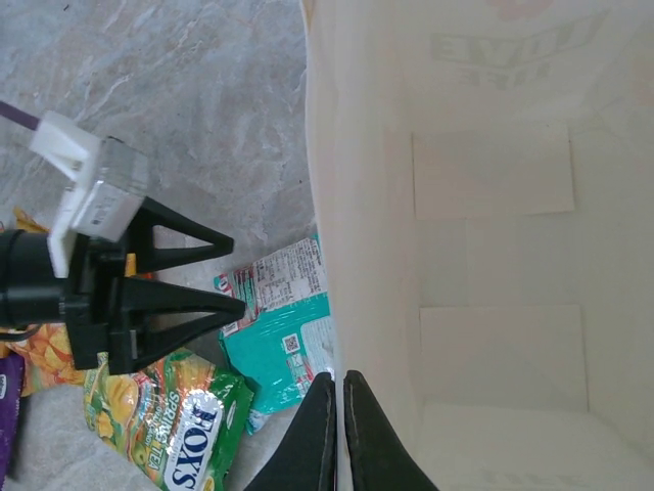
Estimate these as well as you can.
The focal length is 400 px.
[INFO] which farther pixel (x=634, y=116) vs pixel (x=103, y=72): Pixel (x=103, y=72)
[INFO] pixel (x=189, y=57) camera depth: 42 cm
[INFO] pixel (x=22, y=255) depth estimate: 23 cm
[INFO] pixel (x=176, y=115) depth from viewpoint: 41 cm
